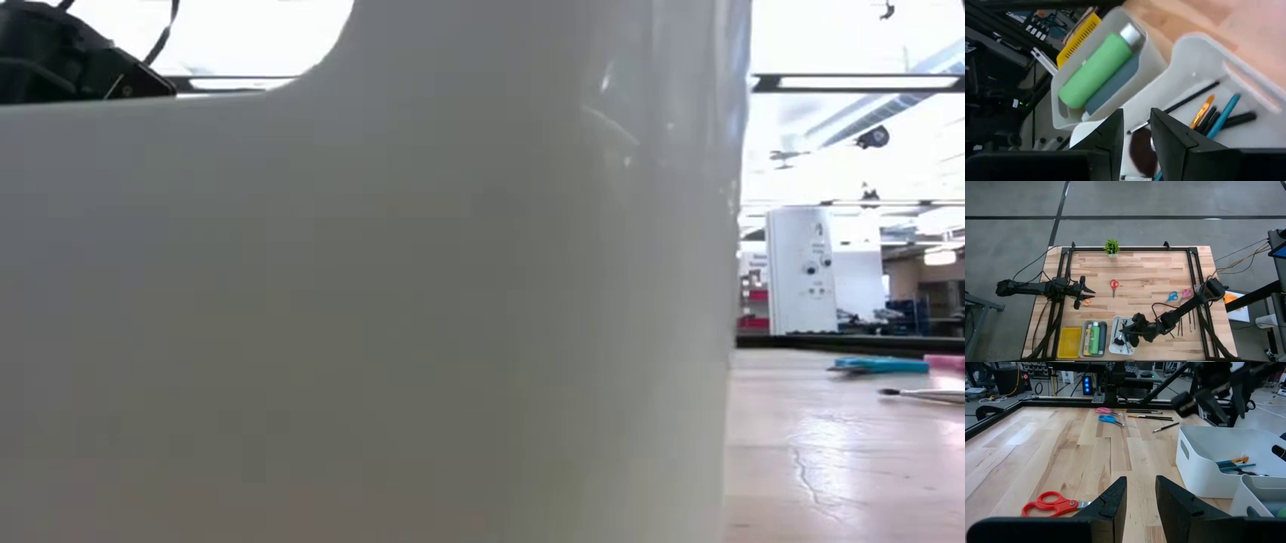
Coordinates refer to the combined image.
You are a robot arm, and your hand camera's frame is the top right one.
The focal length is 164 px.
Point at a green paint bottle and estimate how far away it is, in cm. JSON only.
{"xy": [1096, 70], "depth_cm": 25.1}
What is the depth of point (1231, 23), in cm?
22.5
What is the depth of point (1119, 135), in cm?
7.7
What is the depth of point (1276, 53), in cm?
17.8
